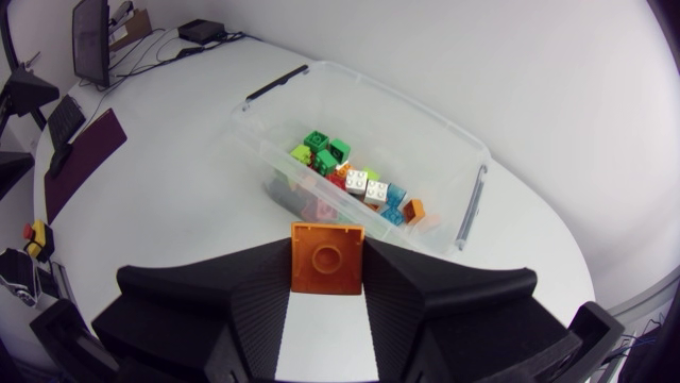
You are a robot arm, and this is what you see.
Need the farther of the orange brick at column 326, row 255 and the spot at pixel column 323, row 304 from the camera.
spot at pixel column 323, row 304
Can you tell me which is farther away, the spot at pixel column 392, row 145 or the spot at pixel column 172, row 96?
spot at pixel column 172, row 96
Is the spot at pixel column 361, row 302 more distant from the camera than 600 mm?
No
Determine whether the spot at pixel column 381, row 211 is positioned at a distance of less than 180 mm from the camera.
No
Find the depth of the spot at pixel column 451, row 106. [millimeters]
526
